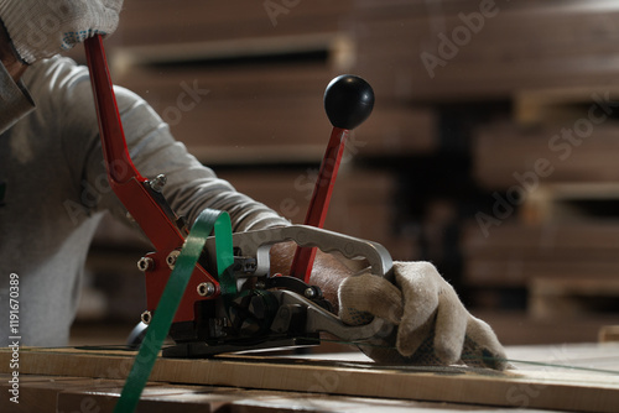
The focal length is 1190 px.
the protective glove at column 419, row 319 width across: 0.3 ft
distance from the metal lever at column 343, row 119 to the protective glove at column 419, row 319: 0.7 ft
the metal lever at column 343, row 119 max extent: 0.7 ft
